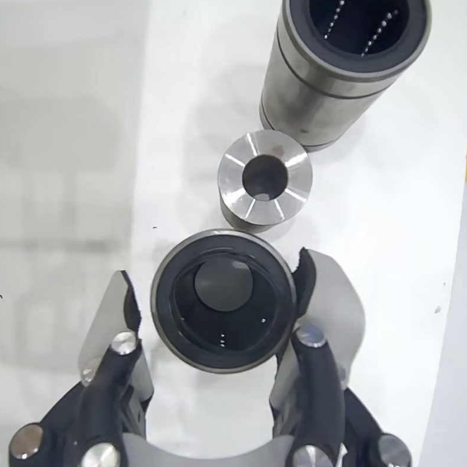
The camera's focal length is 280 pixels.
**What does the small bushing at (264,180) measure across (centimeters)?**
Close to 3.7cm.

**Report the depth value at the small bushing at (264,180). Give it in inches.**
About 4.5in from the camera.

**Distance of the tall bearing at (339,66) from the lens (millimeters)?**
I'd say 86mm.

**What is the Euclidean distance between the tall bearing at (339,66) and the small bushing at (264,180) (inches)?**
I get 1.8in.

